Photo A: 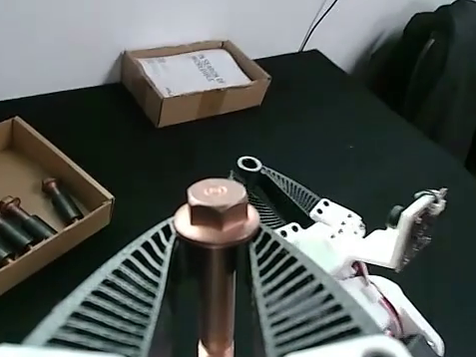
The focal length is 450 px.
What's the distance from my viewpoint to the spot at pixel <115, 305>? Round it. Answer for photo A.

~0.09 metres

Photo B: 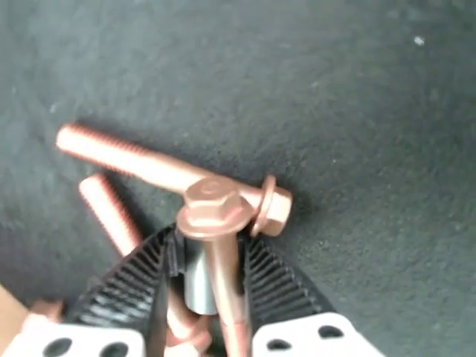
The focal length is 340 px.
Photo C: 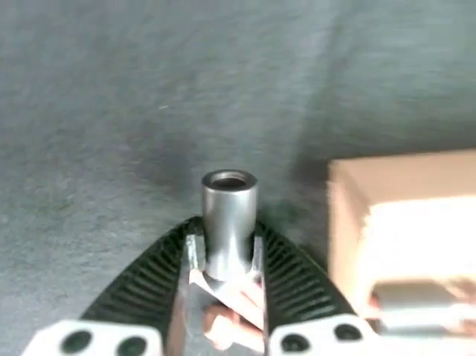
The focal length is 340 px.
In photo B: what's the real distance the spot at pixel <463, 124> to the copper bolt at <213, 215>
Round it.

~0.09 metres

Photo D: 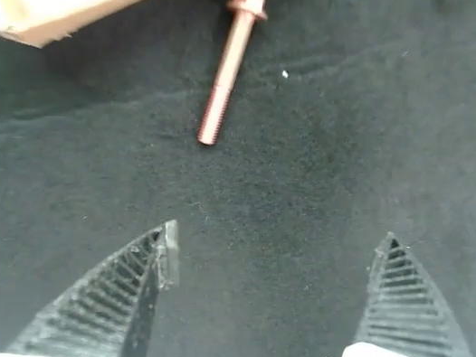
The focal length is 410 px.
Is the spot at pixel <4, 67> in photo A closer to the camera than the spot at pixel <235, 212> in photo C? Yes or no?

no

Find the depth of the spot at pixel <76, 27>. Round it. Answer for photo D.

~0.18 metres

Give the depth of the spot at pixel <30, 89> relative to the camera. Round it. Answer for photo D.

~0.18 metres

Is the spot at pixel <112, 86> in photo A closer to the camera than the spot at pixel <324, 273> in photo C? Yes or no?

no

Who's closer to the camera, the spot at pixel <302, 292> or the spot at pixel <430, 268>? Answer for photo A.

the spot at pixel <302, 292>

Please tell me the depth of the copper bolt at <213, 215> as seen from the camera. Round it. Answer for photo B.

~0.10 metres

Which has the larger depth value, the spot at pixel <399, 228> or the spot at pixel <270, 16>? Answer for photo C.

the spot at pixel <399, 228>

